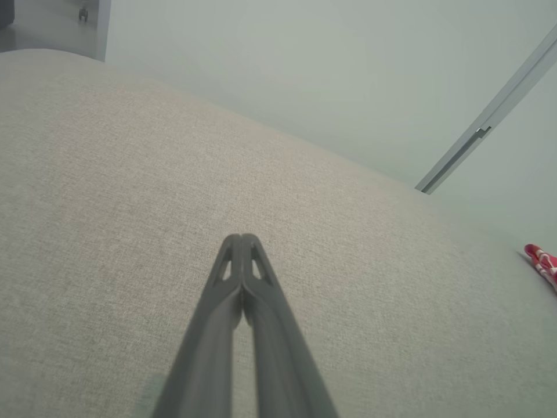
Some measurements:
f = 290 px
(1) distance from camera to the spot at [176, 33]?
Options: 31.2 cm | 61.3 cm | 120.4 cm
Solution: 61.3 cm
(2) Compared to the spot at [146, 145], how much farther from the lens is the spot at [272, 22]?
Options: 73.6 cm | 33.6 cm
Solution: 33.6 cm
(3) Which one is more in the foreground, the spot at [350, 202] or the spot at [223, 205]?
Options: the spot at [350, 202] | the spot at [223, 205]
Solution: the spot at [223, 205]
(4) Looking at this photo, what's the depth of the spot at [252, 19]?
Options: 60.6 cm | 299.6 cm | 103.2 cm | 175.8 cm
Solution: 60.6 cm
(5) What's the 3D distance the spot at [350, 202] to the spot at [223, 194]?
Options: 17.1 cm | 9.6 cm
Solution: 17.1 cm
(6) the depth at the spot at [223, 194]?
Options: 13.4 cm | 27.0 cm | 54.7 cm | 110.5 cm
Solution: 27.0 cm
